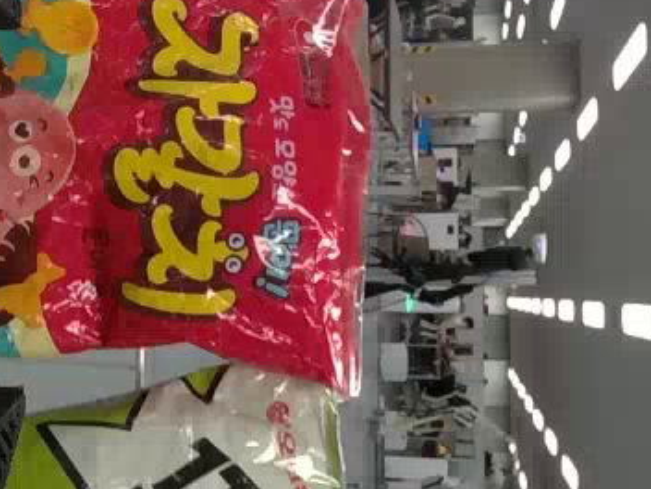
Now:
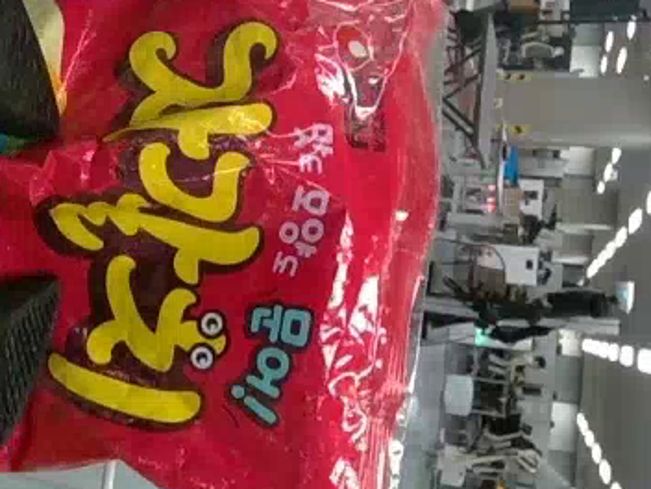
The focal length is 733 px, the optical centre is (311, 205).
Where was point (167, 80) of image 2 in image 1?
[183, 61]
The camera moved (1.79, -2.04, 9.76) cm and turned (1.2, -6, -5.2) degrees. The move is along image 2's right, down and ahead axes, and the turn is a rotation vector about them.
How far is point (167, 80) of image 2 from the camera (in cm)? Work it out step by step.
In image 1: (183, 61)
Lens distortion: small
Corrected for the turn = (183, 61) rotated by (-1.2, 6, 5.2) degrees = (274, 71)
Parallax in x = 274 - 167 = 107 px
Pixels from centre = 274 - 311 = -37 px
Depth = (focal length * move right - pixels from centre * move ahead) / parallax = (733 * 1.79 - (-37) * 9.76) / 107 = (1312.07 - (-361.12)) / 107 = 1673.19 / 107 = 15.6 cm
